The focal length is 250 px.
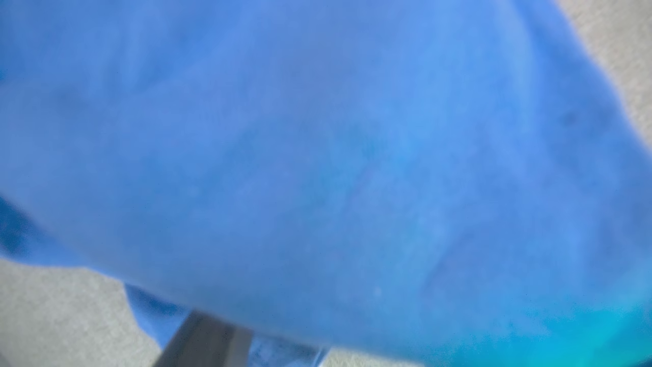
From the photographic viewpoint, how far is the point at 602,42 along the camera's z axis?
0.298 ft
